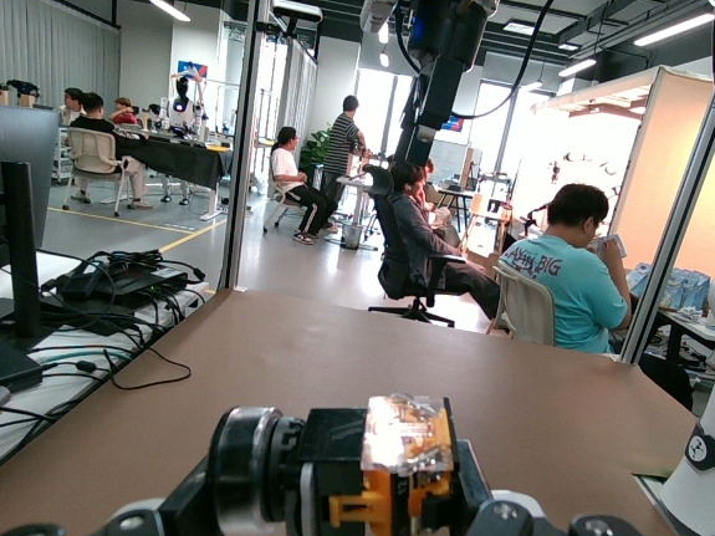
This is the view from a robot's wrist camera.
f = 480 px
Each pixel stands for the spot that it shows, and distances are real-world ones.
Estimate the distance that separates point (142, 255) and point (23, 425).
76 centimetres
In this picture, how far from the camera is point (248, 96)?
129 centimetres
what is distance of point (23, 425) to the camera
70 centimetres
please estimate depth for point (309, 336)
121 centimetres
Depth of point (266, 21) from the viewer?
126 centimetres
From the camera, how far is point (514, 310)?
207 centimetres
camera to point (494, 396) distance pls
105 centimetres
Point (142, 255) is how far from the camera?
140 centimetres
